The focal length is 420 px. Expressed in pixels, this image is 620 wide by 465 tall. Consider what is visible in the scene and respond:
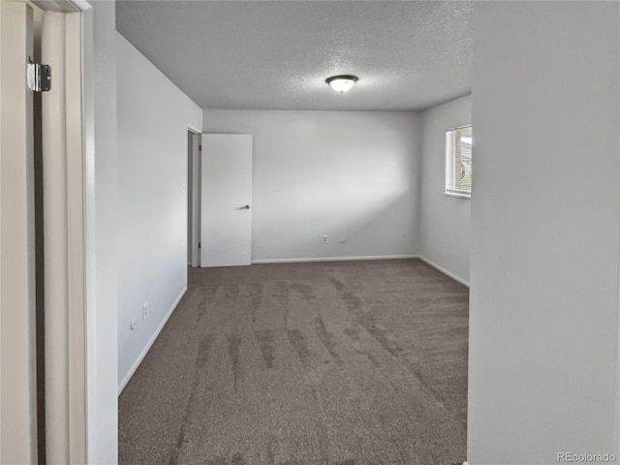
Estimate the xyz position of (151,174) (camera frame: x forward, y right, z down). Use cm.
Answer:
(345, -130, -47)

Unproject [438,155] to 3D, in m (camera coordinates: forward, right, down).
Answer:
(6.17, 1.88, -1.13)

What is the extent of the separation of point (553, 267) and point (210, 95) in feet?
15.2

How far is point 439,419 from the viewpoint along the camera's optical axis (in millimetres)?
2381

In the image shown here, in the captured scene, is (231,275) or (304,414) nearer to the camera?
(304,414)

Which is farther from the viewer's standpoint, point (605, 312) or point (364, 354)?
point (364, 354)

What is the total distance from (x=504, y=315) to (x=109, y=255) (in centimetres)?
140

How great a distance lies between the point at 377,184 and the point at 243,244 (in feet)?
7.60

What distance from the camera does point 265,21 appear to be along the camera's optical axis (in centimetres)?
259

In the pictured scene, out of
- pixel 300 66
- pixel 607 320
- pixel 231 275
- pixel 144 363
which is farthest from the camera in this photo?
pixel 231 275

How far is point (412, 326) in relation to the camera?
386cm

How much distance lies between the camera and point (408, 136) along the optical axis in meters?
6.71

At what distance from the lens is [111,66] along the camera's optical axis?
1.44 m

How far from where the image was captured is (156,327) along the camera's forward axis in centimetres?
367

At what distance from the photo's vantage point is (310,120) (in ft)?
21.3

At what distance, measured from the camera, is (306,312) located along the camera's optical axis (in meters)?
4.29

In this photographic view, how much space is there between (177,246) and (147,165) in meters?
1.38

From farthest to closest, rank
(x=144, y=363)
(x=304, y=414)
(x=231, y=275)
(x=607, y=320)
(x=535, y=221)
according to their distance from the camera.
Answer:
1. (x=231, y=275)
2. (x=144, y=363)
3. (x=304, y=414)
4. (x=535, y=221)
5. (x=607, y=320)

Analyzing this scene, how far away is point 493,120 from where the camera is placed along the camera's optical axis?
159 centimetres

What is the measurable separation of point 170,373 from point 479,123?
8.31ft

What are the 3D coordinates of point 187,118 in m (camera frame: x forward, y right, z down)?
(5.05, -1.46, -1.36)

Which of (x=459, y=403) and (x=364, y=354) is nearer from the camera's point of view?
(x=459, y=403)

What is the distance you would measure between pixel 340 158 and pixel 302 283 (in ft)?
7.40
